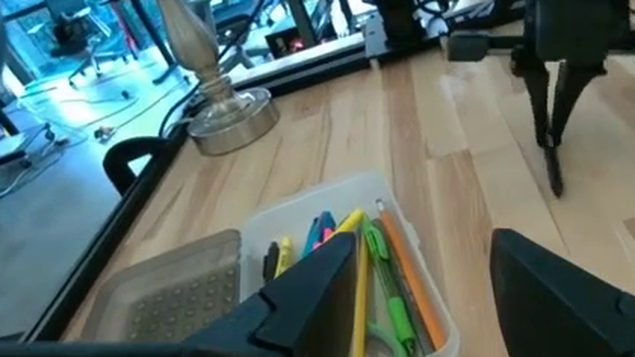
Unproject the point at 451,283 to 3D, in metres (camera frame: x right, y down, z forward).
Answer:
(0.096, 0.075, 0.341)

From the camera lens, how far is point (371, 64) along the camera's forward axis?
726 millimetres

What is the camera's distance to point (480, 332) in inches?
11.79

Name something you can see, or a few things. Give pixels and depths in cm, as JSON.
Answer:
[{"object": "lamp", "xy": [204, 59], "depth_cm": 66.5}]

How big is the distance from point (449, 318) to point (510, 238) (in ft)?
0.634

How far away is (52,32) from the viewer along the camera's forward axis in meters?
4.293

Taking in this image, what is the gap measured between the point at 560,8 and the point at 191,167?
0.505 m

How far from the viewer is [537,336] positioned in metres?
0.078

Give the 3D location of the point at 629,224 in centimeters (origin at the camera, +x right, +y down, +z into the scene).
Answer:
(21.7, 3.2, 31.5)

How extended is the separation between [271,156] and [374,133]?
0.135 metres

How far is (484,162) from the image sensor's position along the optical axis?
1.441 feet

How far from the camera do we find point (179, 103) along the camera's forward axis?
812mm

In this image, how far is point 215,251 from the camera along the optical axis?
0.457 m

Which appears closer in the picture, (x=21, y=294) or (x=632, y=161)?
(x=632, y=161)

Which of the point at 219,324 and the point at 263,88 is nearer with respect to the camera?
the point at 219,324

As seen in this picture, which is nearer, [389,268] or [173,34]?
[389,268]

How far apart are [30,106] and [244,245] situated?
481.5 cm

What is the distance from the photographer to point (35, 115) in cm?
439.5
